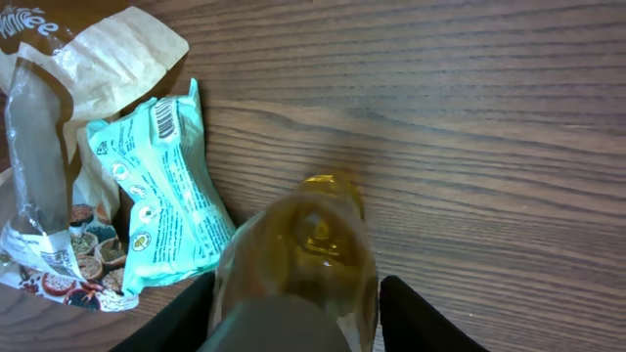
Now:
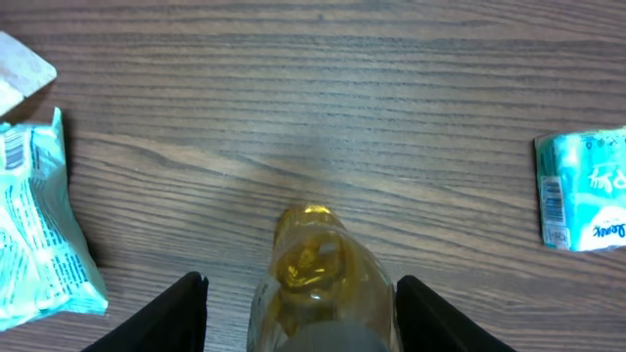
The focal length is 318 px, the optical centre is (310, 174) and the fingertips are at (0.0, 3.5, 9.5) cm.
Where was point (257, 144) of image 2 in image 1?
[391, 98]
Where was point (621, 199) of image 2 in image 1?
out of view
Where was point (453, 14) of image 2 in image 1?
out of view
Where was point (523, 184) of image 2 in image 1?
out of view
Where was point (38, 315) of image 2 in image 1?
[196, 272]
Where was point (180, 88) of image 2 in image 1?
[304, 46]
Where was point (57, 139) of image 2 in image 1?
[196, 108]
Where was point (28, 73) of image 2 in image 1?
[168, 48]
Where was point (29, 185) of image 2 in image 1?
[180, 150]
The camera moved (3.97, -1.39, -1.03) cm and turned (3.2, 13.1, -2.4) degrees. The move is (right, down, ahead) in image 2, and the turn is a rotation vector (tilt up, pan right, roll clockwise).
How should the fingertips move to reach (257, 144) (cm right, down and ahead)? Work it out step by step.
Same point in image 1: (391, 98)
Lens distortion: small
Corrected for the turn = (391, 98) rotated by (-3.2, -13.1, 2.4) degrees = (319, 120)
Shift in x = 319 - 257 = 62 px
Pixels from centre = 319 - 310 = 9 px
Depth = (focal length × move right - pixels from centre × move ahead) / shift = (318 × 3.97 - 9 × (-1.03)) / 62 = (1262.46 - (-9.27)) / 62 = 1271.73 / 62 = 20.5 cm
Right of the camera = (x - centre x) × depth / focal length = (257 - 310) × 20.5 / 318 = -3.4 cm
Down from the camera = (y - centre y) × depth / focal length = (144 - 174) × 20.5 / 318 = -1.9 cm
Offset = (right, down, depth) - fingertips = (-3.4, -1.9, 20.5) - (0.0, 3.5, 9.5) = (-3.4, -5.4, 11.0) cm
Between the fingers? no
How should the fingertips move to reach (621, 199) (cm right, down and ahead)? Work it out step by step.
Same point in image 1: out of view, so can't triangulate
Depth ≈ 19.5 cm
Right of the camera ≈ 19.3 cm
Down from the camera ≈ 1.6 cm
Offset = (right, down, depth) - fingertips = (19.3, 1.6, 19.5) - (0.0, 3.5, 9.5) = (19.3, -1.9, 10.0) cm
Between the fingers? no
